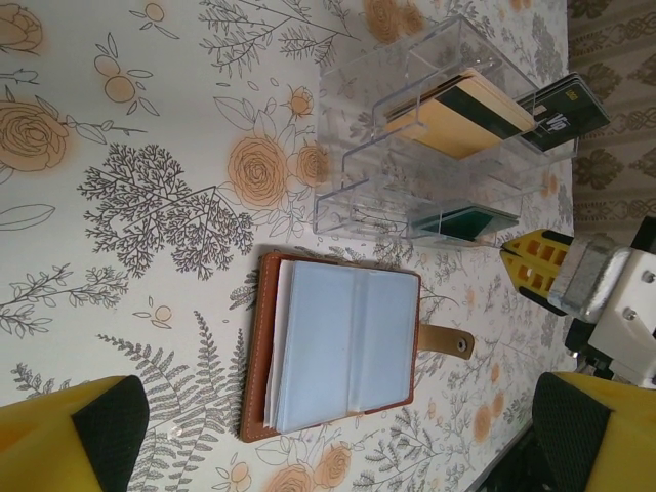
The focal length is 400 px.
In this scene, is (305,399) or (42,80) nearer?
(42,80)

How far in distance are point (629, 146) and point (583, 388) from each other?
71.4 cm

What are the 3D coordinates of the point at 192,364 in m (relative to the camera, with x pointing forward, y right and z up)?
(0.197, -0.069, -0.058)

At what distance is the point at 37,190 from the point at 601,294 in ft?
0.823

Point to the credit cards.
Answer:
[463, 115]

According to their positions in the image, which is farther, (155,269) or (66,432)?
(155,269)

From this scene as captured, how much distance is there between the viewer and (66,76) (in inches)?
6.28

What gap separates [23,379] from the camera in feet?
0.493

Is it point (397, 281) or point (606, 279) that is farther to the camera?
point (397, 281)

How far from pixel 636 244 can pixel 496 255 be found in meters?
0.209

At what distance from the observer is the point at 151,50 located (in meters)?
0.183

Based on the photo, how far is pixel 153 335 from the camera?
0.604 ft

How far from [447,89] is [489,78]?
39 mm

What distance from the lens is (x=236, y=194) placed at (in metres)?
0.214

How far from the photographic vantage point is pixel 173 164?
190 mm

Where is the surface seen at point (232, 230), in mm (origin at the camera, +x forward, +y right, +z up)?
(212, -53, 9)

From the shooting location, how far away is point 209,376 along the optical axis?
20.4 centimetres

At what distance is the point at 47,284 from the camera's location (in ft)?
0.511
